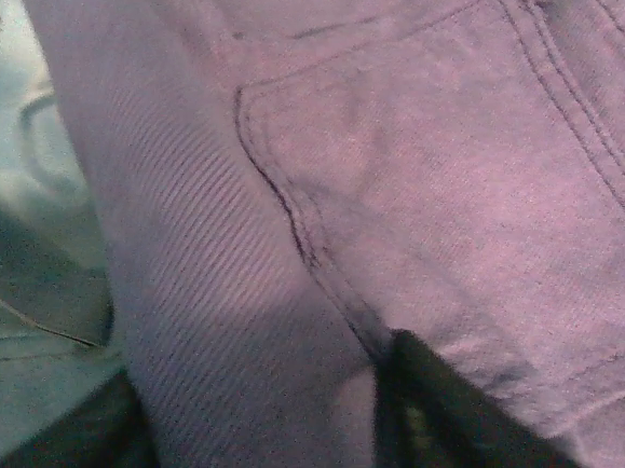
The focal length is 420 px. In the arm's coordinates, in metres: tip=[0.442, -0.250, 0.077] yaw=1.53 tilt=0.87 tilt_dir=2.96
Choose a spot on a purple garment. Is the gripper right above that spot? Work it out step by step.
Purple garment: at (338, 152)
Where the gripper would land: (284, 355)
Error right in the image ~ 0.018 m
Error up in the image ~ 0.058 m
Image right, in the arm's axes = (cos(yaw), sin(yaw)) = (cos(1.53), sin(1.53)) = (0.041, 0.999)
Image up, in the arm's axes = (-sin(yaw), cos(yaw)) = (-0.999, 0.041)
Move = error right * image right + error up * image up = 0.018 * (0.041, 0.999) + 0.058 * (-0.999, 0.041) = (-0.057, 0.020) m
New position = tip + move = (0.442, -0.250) + (-0.057, 0.020) = (0.385, -0.230) m
Distance to move = sqrt((-0.057)**2 + 0.020**2) = 0.060 m
Lined up (within 0.02 m)? 0.060 >= 0.02, so no
